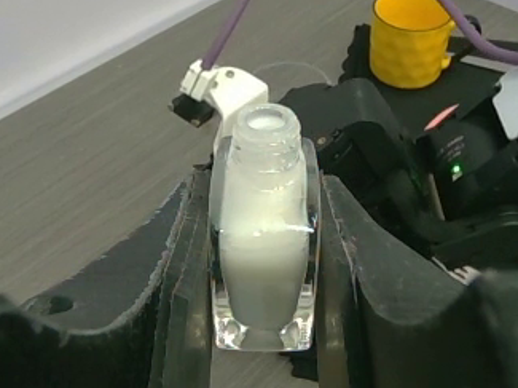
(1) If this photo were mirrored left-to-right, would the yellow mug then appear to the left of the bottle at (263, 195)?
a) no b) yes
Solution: b
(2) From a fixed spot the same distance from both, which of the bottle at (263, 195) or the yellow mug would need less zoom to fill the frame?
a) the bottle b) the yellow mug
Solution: b
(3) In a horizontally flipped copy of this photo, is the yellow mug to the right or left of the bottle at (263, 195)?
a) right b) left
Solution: b
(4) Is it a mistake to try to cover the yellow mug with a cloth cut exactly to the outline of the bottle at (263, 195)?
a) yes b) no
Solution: a
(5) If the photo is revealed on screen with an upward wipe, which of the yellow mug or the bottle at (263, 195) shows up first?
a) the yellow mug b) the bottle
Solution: b
